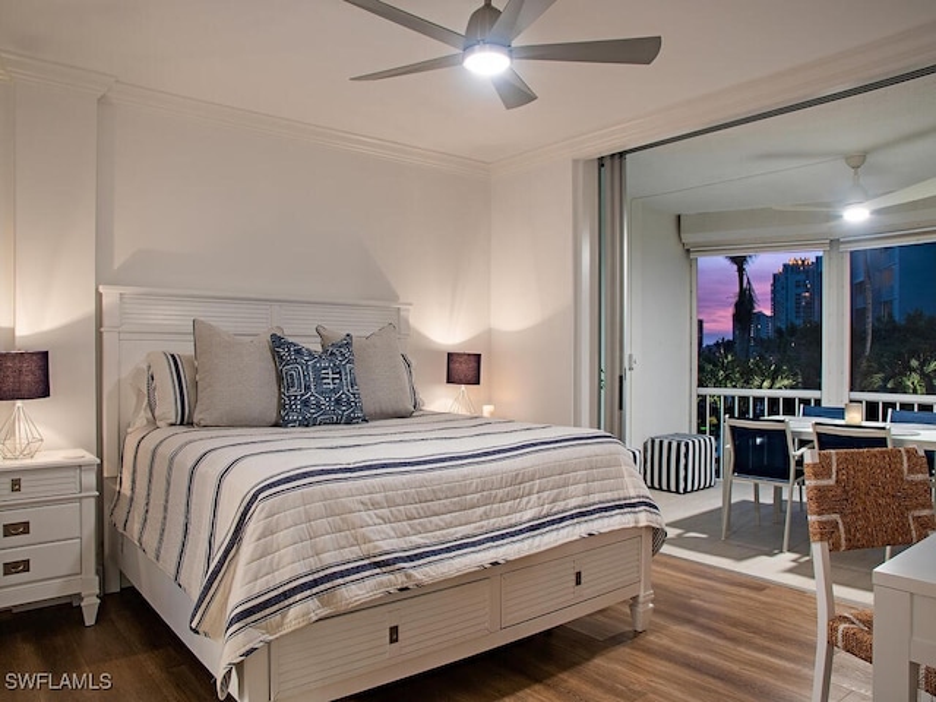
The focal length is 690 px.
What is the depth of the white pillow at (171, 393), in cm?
335.0
